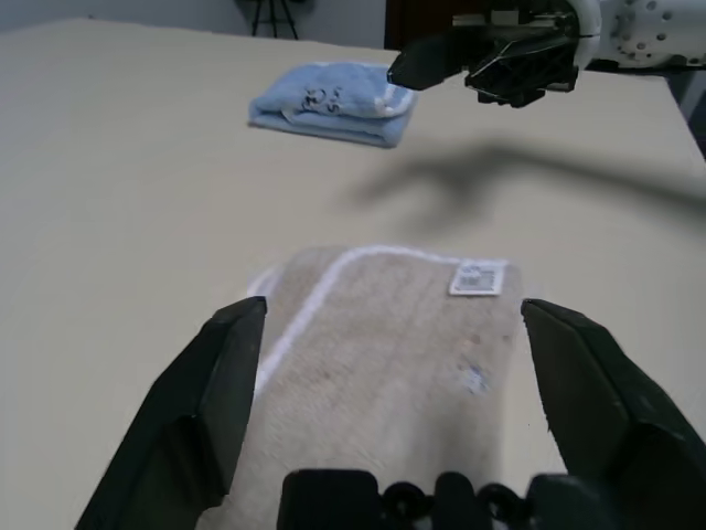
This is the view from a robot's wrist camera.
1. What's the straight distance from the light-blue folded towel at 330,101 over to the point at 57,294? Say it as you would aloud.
Thirty centimetres
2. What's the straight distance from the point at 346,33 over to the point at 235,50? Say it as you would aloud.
One hundred eighty centimetres
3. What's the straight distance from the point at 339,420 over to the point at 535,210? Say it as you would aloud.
Twenty-five centimetres
